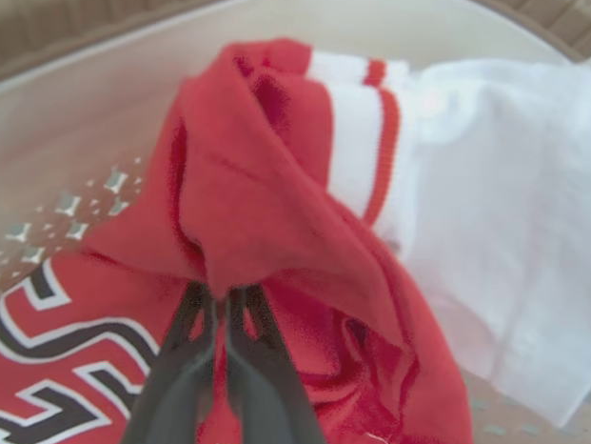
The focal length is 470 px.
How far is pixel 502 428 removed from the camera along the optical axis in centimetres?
17.9

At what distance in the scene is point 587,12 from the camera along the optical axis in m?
0.109

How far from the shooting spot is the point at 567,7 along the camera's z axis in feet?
0.362

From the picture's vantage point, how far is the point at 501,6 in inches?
4.32
